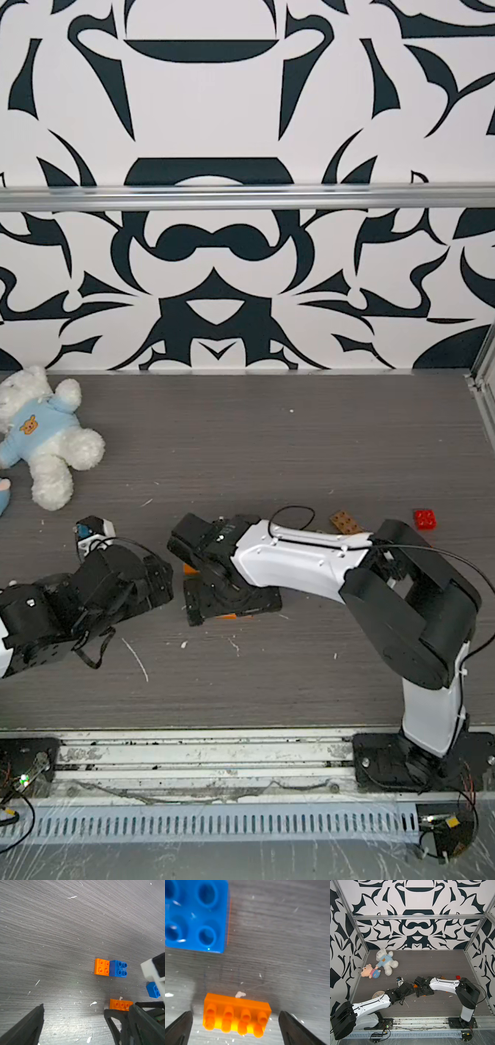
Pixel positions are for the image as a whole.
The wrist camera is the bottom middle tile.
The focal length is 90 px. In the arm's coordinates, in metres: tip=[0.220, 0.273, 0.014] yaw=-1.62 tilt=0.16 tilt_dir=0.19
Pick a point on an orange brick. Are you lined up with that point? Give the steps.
Orange brick: at (236, 1017)
Spot straight below the gripper: (240, 1015)
Gap right in the image ~ -0.003 m
Gap up in the image ~ 0.006 m, ignoring height (the point only appears below the landing spot because of the viewpoint)
Image right, in the arm's axes = (cos(yaw), sin(yaw)) = (cos(-1.62), sin(-1.62)) = (-0.049, -0.999)
Image up, in the arm's axes = (-sin(yaw), cos(yaw)) = (0.999, -0.049)
Move = gap right * image right + gap up * image up = -0.003 * (-0.049, -0.999) + 0.006 * (0.999, -0.049) = (0.006, 0.003) m
New position = tip + move = (0.220, 0.273) + (0.006, 0.003) = (0.226, 0.276) m
Distance to move = sqrt(0.006**2 + 0.003**2) = 0.007 m
Lined up (within 0.02 m)? 0.007 < 0.02, so yes
